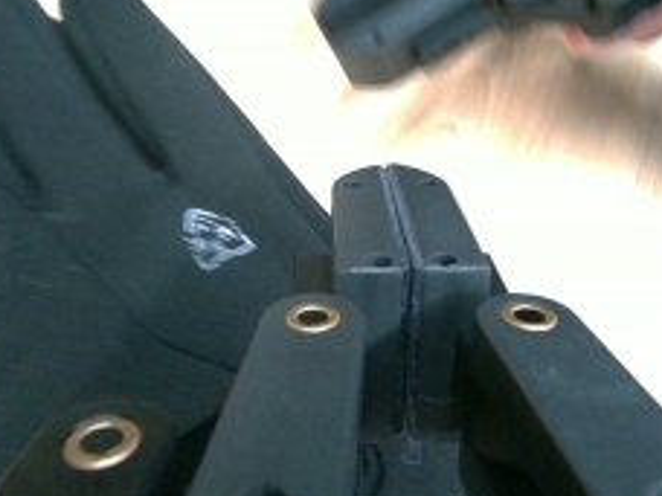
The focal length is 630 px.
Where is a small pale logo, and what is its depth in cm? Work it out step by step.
Location: (216, 239)
Endpoints: (202, 209), (228, 260)
Apparent size = √((228 - 202)² + (260 - 209)²) = 57 px
Actual size ≈ 1.6 cm
Depth = focal length × actual size / apparent size = 630 × 1.6 / 57 = 17.7 cm
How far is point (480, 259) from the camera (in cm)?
8.5
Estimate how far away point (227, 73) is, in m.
0.191
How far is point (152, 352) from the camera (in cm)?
14.7
